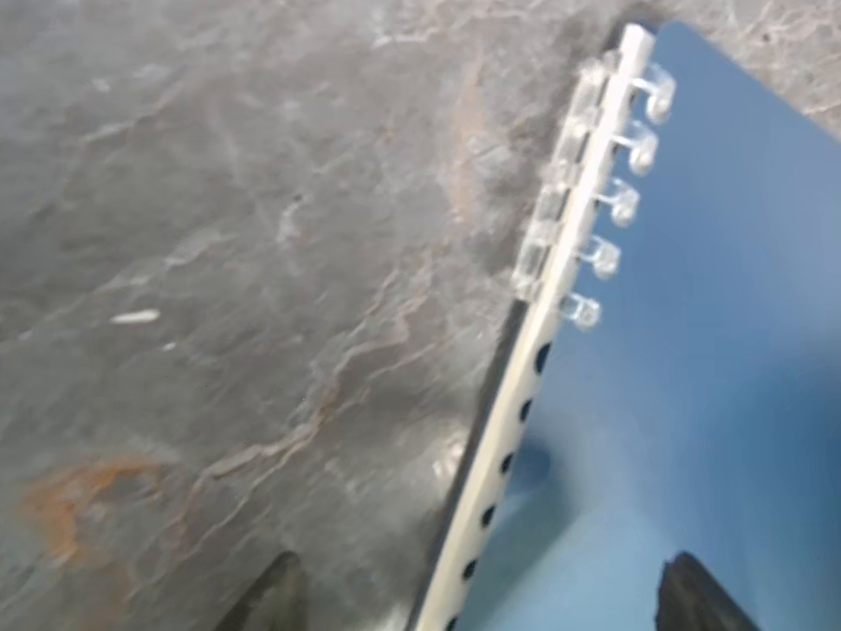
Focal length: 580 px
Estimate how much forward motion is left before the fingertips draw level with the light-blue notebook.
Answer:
about 0.039 metres
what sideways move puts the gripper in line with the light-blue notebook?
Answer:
right 0.066 metres
